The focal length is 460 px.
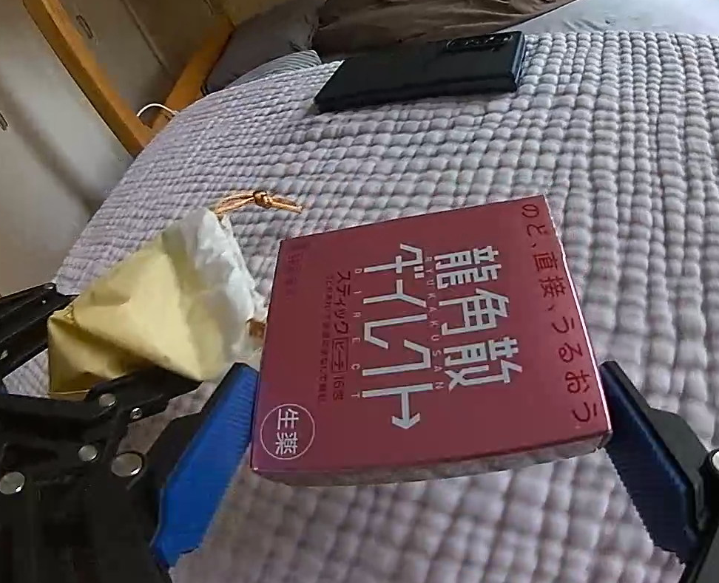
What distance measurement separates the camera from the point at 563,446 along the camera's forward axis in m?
0.087

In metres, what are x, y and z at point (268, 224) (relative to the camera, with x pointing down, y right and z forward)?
(-0.045, -0.064, 0.311)

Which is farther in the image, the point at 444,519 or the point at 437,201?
the point at 437,201

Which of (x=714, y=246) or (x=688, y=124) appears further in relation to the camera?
(x=688, y=124)

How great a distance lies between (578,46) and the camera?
0.288 meters

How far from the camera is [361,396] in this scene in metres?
0.106

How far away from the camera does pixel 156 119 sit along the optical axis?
123.4 cm

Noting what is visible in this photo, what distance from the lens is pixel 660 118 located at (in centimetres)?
21.7

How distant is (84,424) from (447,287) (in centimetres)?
14.4

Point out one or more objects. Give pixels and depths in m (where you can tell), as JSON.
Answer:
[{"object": "flat pink-red box", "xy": [429, 332], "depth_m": 0.110}, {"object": "bag", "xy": [155, 318]}]

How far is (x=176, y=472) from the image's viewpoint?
79 millimetres

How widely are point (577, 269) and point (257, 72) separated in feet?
4.592

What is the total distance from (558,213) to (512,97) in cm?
11.6

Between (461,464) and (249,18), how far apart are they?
252.8 centimetres

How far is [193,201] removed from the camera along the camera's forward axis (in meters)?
0.379

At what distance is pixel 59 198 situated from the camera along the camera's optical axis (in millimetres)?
1405

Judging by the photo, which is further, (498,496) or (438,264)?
(498,496)

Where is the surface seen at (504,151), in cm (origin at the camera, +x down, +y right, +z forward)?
(-8.4, 8.5, 25.7)
